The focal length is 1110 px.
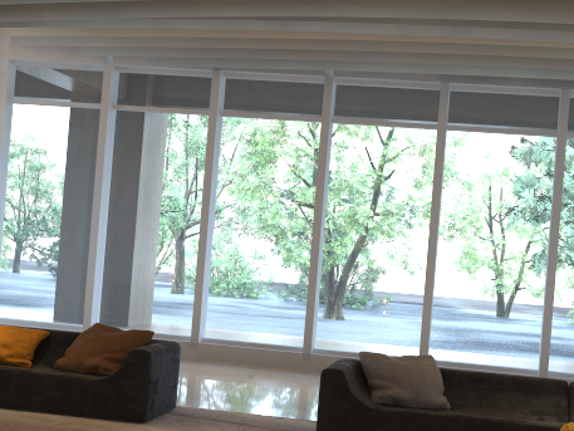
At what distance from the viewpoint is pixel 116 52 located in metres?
13.6

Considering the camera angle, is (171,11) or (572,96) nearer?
(171,11)

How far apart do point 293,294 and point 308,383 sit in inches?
68.8

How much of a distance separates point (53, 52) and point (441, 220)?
17.1 feet

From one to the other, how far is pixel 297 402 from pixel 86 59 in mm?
5594

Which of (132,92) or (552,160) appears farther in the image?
(132,92)

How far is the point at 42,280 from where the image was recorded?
14048 millimetres

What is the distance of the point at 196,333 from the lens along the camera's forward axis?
529 inches

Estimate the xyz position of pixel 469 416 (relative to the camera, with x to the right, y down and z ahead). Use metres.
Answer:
(1.35, 1.49, 8.20)

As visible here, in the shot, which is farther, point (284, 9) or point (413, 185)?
point (413, 185)

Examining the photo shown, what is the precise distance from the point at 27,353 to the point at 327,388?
2603mm

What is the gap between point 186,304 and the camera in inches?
539

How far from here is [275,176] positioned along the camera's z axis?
13.6 m

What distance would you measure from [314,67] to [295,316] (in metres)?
2.99

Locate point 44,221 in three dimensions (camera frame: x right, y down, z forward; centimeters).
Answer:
(-305, 8, 1407)

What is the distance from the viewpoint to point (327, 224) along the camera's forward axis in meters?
13.4

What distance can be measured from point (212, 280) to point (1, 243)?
2.79m

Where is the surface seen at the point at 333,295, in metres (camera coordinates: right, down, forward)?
(0.56, 0.97, 13.38)

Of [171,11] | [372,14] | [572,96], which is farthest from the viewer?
[572,96]

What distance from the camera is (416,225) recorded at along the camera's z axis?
521 inches

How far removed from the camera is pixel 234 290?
1359 cm

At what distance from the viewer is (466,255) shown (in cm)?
1310

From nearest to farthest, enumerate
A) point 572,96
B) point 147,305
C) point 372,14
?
1. point 372,14
2. point 572,96
3. point 147,305
